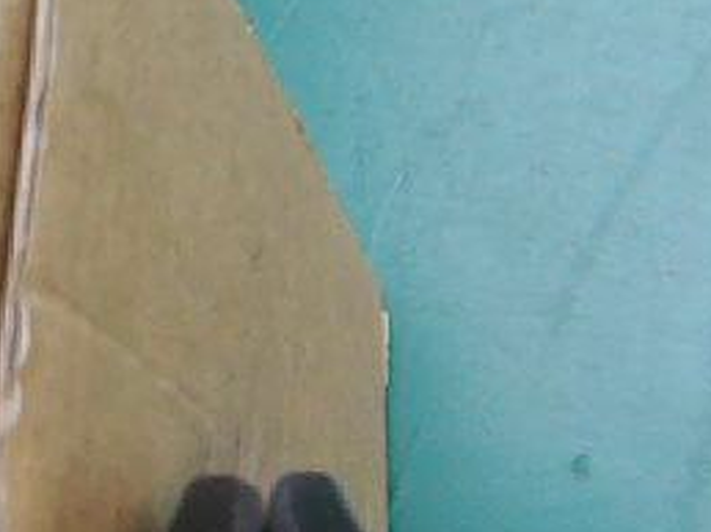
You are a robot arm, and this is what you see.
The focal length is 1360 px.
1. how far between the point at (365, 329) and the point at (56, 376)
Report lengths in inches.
5.9 inches
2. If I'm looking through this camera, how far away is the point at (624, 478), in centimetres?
26.8 centimetres
